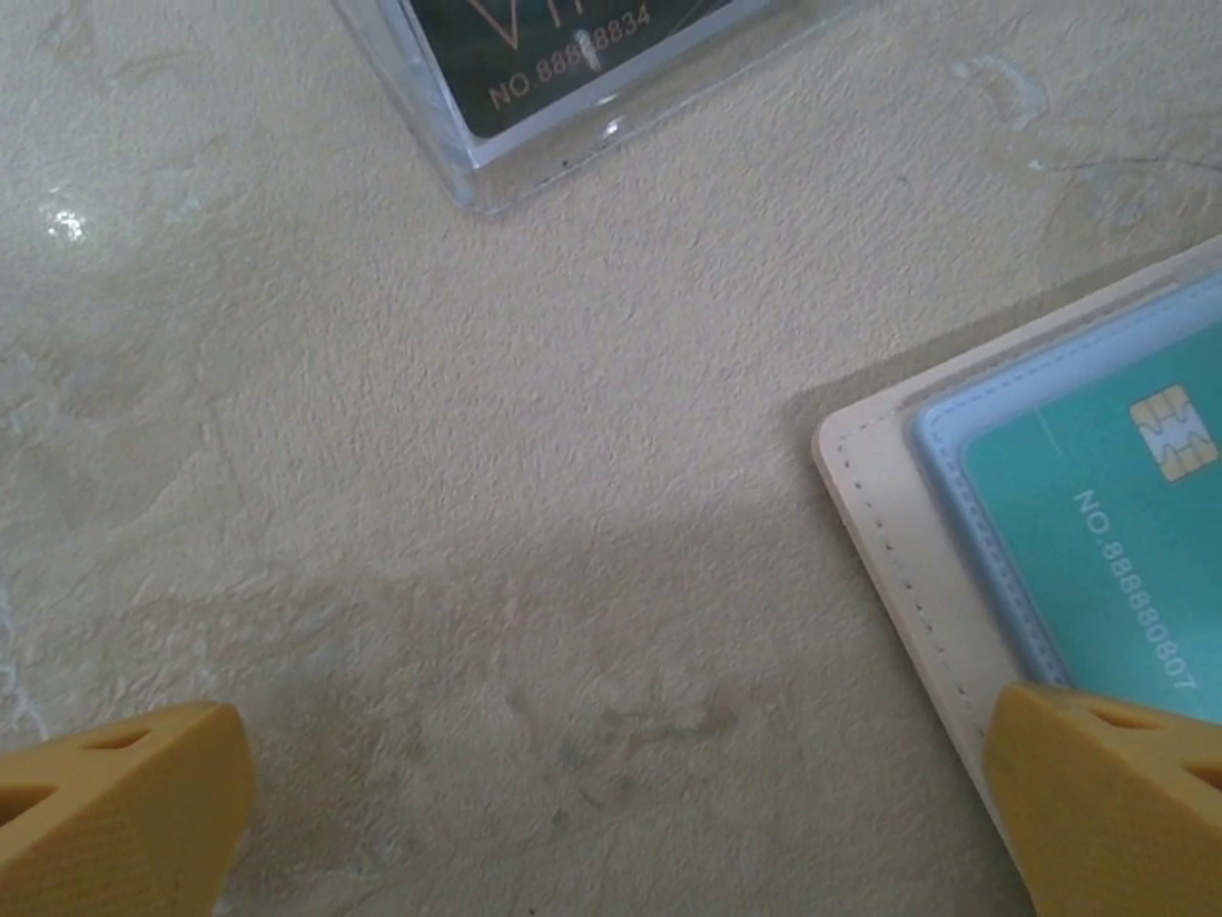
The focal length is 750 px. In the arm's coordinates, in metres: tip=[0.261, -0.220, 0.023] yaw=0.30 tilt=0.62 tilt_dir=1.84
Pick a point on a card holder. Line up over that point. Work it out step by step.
Card holder: at (875, 447)
Where the gripper would land: (608, 713)
Offset right in the image ≈ 0.038 m
Offset up in the image ≈ 0.036 m
Image right, in the arm's axes = (cos(yaw), sin(yaw)) = (cos(0.30), sin(0.30)) = (0.955, 0.296)
Image up, in the arm's axes = (-sin(yaw), cos(yaw)) = (-0.296, 0.955)
Move = offset right × image right + offset up × image up = 0.038 × (0.955, 0.296) + 0.036 × (-0.296, 0.955) = (0.026, 0.046) m
New position = tip + move = (0.261, -0.220) + (0.026, 0.046) = (0.287, -0.174) m
Distance to move = √(0.026² + 0.046²) = 0.053 m
Lined up already (within 0.02 m)? 0.053 ≥ 0.02, so no
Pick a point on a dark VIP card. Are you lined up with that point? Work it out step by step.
Dark VIP card: at (510, 56)
Where the gripper would land: (608, 713)
Offset right in the image ≈ -0.013 m
Offset up in the image ≈ 0.086 m
Image right, in the arm's axes = (cos(yaw), sin(yaw)) = (cos(0.30), sin(0.30)) = (0.955, 0.296)
Image up, in the arm's axes = (-sin(yaw), cos(yaw)) = (-0.296, 0.955)
Move = offset right × image right + offset up × image up = -0.013 × (0.955, 0.296) + 0.086 × (-0.296, 0.955) = (-0.038, 0.078) m
New position = tip + move = (0.261, -0.220) + (-0.038, 0.078) = (0.223, -0.142) m
Distance to move = √((-0.038)² + 0.078²) = 0.087 m
Lined up (within 0.02 m)? 0.087 ≥ 0.02, so no
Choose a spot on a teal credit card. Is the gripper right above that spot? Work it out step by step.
Teal credit card: at (1075, 467)
Where the gripper would land: (608, 713)
Offset right in the image ≈ 0.061 m
Offset up in the image ≈ 0.032 m
Image right, in the arm's axes = (cos(yaw), sin(yaw)) = (cos(0.30), sin(0.30)) = (0.955, 0.296)
Image up, in the arm's axes = (-sin(yaw), cos(yaw)) = (-0.296, 0.955)
Move = offset right × image right + offset up × image up = 0.061 × (0.955, 0.296) + 0.032 × (-0.296, 0.955) = (0.049, 0.049) m
New position = tip + move = (0.261, -0.220) + (0.049, 0.049) = (0.310, -0.171) m
Distance to move = √(0.049² + 0.049²) = 0.069 m
Lined up (within 0.02 m)? 0.069 ≥ 0.02, so no
